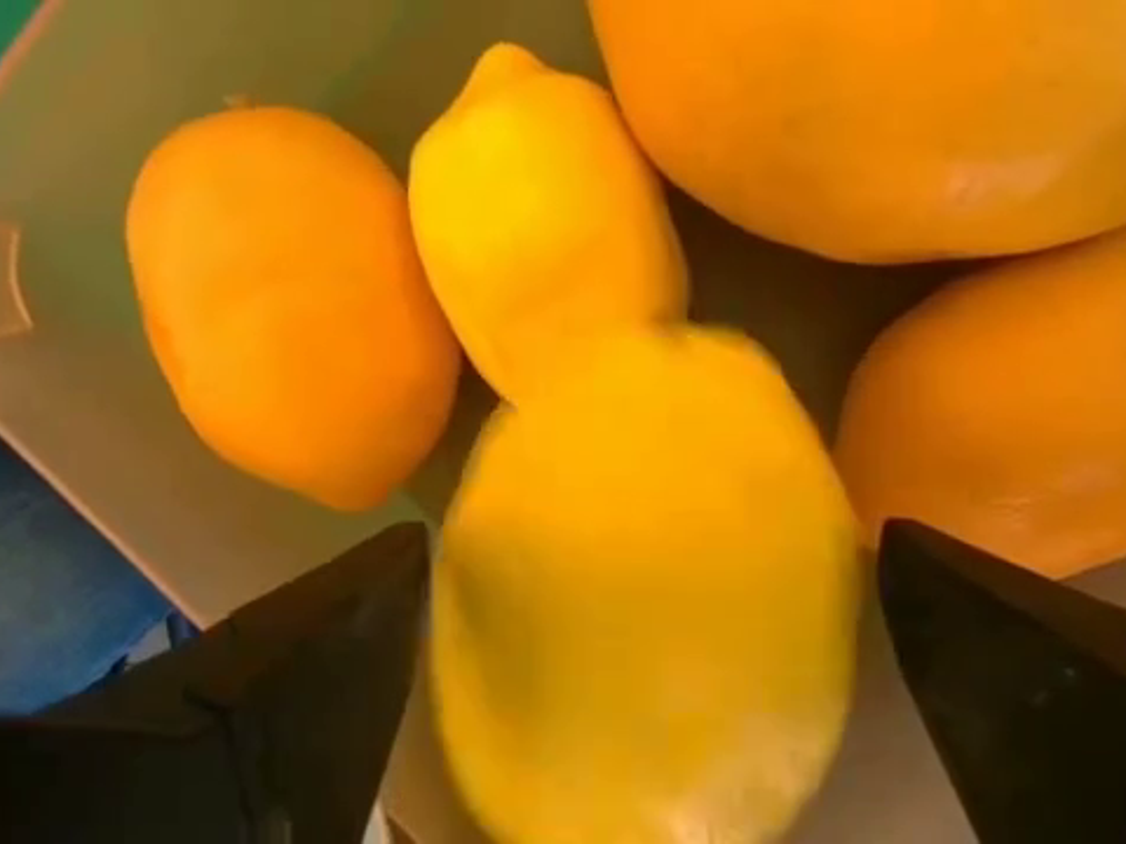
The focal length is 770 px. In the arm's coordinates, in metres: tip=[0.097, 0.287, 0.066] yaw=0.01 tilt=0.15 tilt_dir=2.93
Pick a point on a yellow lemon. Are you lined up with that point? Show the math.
Yellow lemon: pixel (641, 584)
Spot straight below the gripper: (666, 555)
Error right in the image ≈ -0.003 m
Error up in the image ≈ 0.003 m
Image right, in the arm's axes = (cos(yaw), sin(yaw)) = (cos(0.01), sin(0.01)) = (1.000, 0.010)
Image up, in the arm's axes = (-sin(yaw), cos(yaw)) = (-0.010, 1.000)
Move = error right × image right + error up × image up = -0.003 × (1.000, 0.010) + 0.003 × (-0.010, 1.000) = (-0.003, 0.003) m
New position = tip + move = (0.097, 0.287) + (-0.003, 0.003) = (0.094, 0.290) m
Length of the move = √((-0.003)² + 0.003²) = 0.004 m
Lined up (within 0.02 m)? 0.004 < 0.02, so yes
